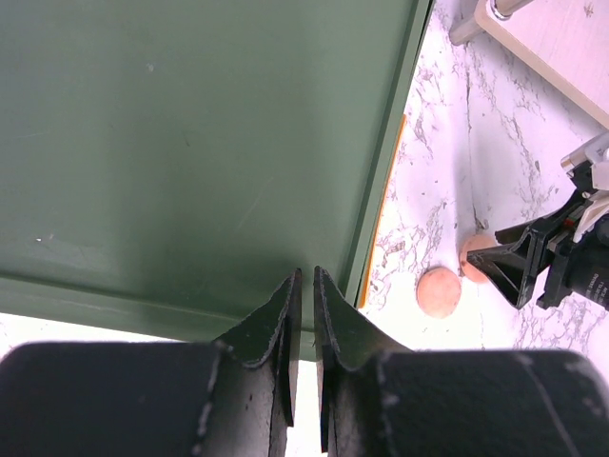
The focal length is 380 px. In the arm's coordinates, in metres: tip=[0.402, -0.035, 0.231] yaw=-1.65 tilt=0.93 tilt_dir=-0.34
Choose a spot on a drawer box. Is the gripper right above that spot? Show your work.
Drawer box: at (191, 143)
Going straight down, the gripper lands at: (303, 275)
Gap right in the picture ≈ -0.044 m
Gap up in the picture ≈ 0.051 m
Picture right, in the arm's axes = (cos(yaw), sin(yaw)) = (cos(-1.65), sin(-1.65)) = (-0.079, -0.997)
Picture up, in the arm's axes = (-sin(yaw), cos(yaw)) = (0.997, -0.079)
Move = gap right × picture right + gap up × picture up = -0.044 × (-0.079, -0.997) + 0.051 × (0.997, -0.079) = (0.054, 0.040) m
Target = tip + move = (0.402, -0.035) + (0.054, 0.040) = (0.456, 0.005) m
Length of the move = √(0.054² + 0.040²) = 0.067 m
Lined up (within 0.02 m)? 0.067 ≥ 0.02, so no
